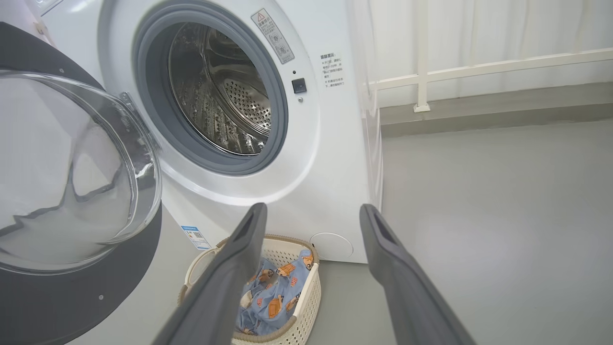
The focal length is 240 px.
Input: Let me know how far beyond the surface at column 335, row 120 the surface at column 463, row 292 sits along the viewing direction. Roughly is fine.
Output: Relative to the surface at column 335, row 120, the surface at column 463, row 292 is further back by 116 mm.
Input: Let me know how far beyond the surface at column 268, row 280 the surface at column 167, row 257 sits along the viewing direction. Roughly is fine.
Output: Relative to the surface at column 268, row 280, the surface at column 167, row 257 is further back by 250 mm.
Input: Let me know how far beyond the surface at column 333, row 222 the surface at column 185, row 214 sits along the viewing direction. Roughly is fine.
Output: Relative to the surface at column 333, row 222, the surface at column 185, row 214 is further back by 155 mm.
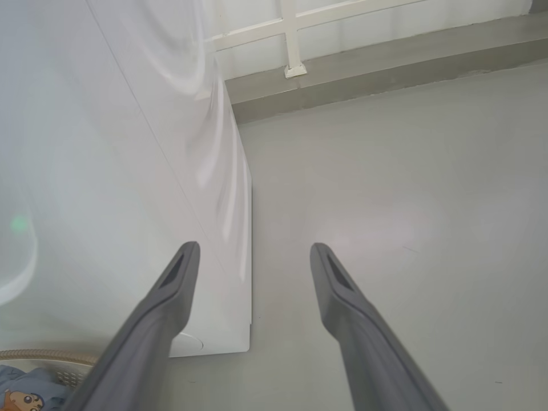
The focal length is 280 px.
Input: Let me know how far beyond the surface at column 87, row 107 the surface at column 475, row 330 sits along the viewing direction. Roughly is fine.
Output: Relative to the surface at column 87, row 107, the surface at column 475, row 330 is further back by 257 mm.
Input: Let me know how far beyond the surface at column 192, row 137 the surface at column 233, row 382 sits along the viewing direction. Roughly is fine.
Output: Relative to the surface at column 192, row 137, the surface at column 233, row 382 is further back by 97 mm.
Input: Let me know how far beyond the surface at column 54, row 130 the surface at column 531, row 92 sits along the viewing direction. Roughly is fine.
Output: Relative to the surface at column 54, row 130, the surface at column 531, row 92 is further back by 669 mm.
